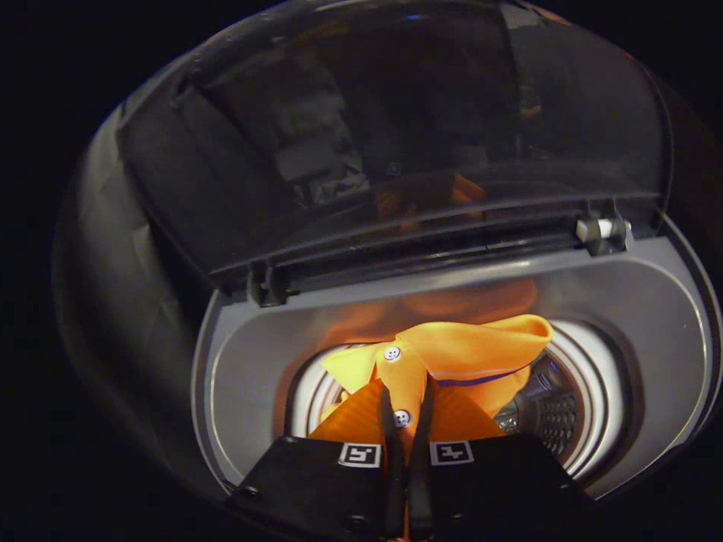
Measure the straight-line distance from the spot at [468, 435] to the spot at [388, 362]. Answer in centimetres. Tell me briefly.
7.1 centimeters
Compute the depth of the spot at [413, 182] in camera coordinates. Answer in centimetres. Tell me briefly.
13.3 centimeters, roughly.
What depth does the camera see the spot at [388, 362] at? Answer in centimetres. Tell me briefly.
It's roughly 13.7 centimeters from the lens.
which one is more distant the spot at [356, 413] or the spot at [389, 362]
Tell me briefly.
the spot at [389, 362]
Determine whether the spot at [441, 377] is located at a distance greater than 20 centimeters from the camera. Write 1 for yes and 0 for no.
0
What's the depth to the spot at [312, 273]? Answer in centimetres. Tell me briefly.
The depth is 18.8 centimeters.
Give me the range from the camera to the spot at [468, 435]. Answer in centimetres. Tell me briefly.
Approximately 7.2 centimeters.
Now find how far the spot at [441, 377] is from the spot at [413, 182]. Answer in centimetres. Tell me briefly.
About 13.3 centimeters, straight-line.
